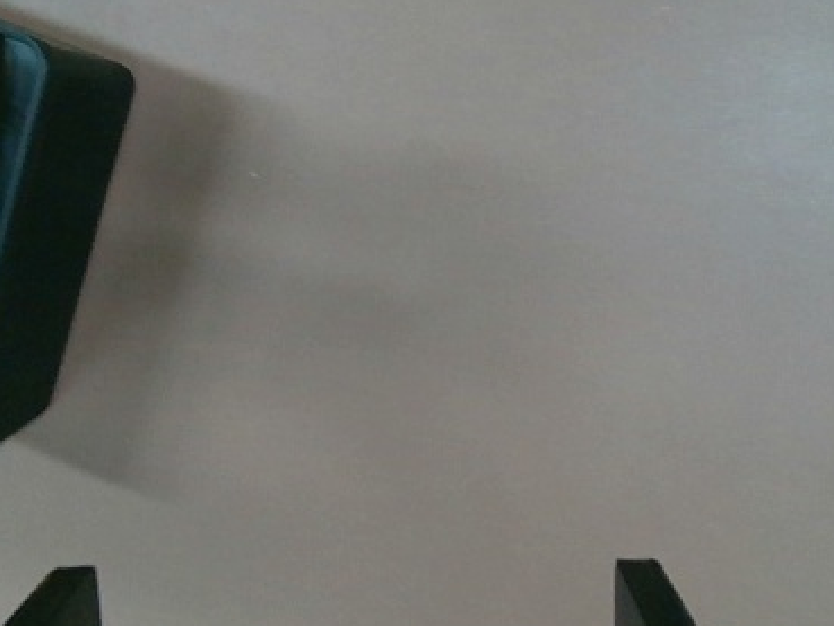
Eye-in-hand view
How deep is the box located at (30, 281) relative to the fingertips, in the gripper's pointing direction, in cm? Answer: Around 29.6 cm to go.
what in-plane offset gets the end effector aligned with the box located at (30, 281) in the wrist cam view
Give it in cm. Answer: Shift it 18.8 cm to the left and 1.5 cm up.
